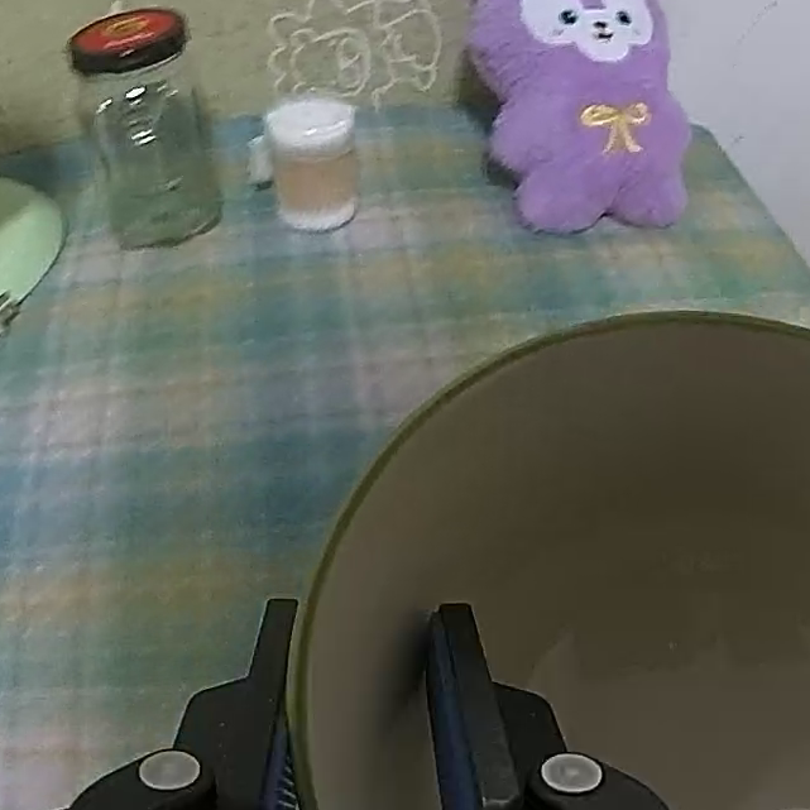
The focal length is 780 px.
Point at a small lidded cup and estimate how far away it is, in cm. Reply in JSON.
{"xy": [310, 166], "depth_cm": 45.0}
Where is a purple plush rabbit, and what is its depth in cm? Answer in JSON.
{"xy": [590, 84], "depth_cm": 43.3}
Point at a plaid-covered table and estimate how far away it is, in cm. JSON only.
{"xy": [101, 501], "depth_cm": 36.2}
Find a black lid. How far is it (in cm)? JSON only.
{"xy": [128, 41], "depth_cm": 38.7}
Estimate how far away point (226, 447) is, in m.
0.381
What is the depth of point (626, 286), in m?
0.451
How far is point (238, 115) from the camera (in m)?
0.560
